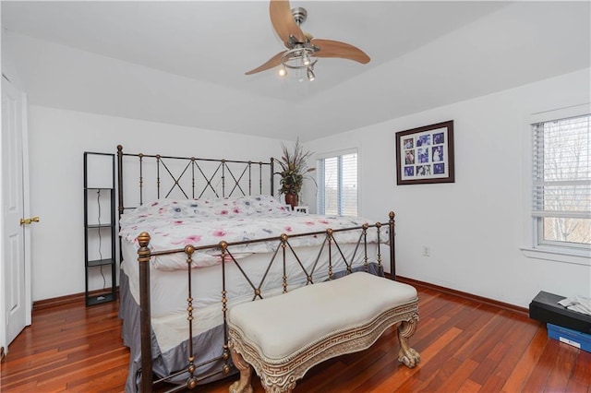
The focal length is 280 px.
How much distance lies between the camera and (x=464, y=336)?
2.28 meters

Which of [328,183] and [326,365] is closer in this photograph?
[326,365]

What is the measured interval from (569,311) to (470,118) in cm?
196

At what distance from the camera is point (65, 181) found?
307 centimetres

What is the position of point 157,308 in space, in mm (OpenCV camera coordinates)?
(-780, 634, 1584)

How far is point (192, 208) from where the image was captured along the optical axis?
3.24 m

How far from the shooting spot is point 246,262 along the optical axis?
1901mm

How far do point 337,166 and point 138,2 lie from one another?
10.8 ft

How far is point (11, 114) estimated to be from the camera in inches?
90.7

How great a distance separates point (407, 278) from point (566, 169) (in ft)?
6.58

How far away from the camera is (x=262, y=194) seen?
461cm

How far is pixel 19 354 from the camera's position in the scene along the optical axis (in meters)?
2.05

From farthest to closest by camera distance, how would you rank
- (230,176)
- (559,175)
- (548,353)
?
(230,176), (559,175), (548,353)

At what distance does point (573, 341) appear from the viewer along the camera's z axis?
211 centimetres

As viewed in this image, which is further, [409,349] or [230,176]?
[230,176]

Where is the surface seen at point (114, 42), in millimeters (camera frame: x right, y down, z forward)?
(-1642, -1398, 2549)

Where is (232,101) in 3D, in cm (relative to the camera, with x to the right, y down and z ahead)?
(-86, -130, 380)

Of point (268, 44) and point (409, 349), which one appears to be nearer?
point (409, 349)

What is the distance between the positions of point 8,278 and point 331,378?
99.2 inches

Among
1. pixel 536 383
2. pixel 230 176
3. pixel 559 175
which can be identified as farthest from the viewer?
pixel 230 176

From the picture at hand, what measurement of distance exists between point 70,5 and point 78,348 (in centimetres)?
258

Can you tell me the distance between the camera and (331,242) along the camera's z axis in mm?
2373

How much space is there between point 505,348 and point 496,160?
1.76 m
